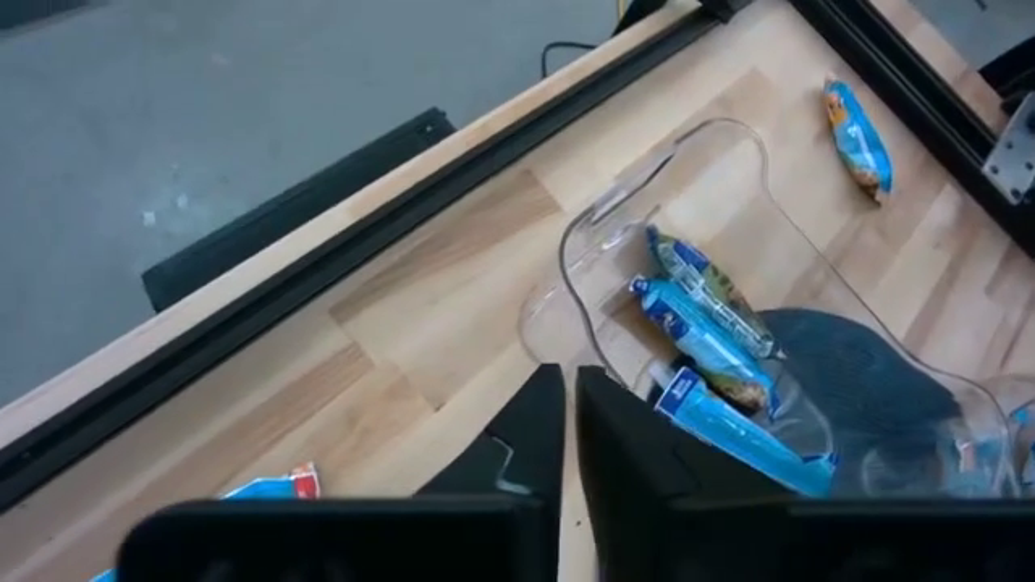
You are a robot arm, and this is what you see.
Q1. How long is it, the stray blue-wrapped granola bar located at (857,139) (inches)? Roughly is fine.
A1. approximately 5 inches

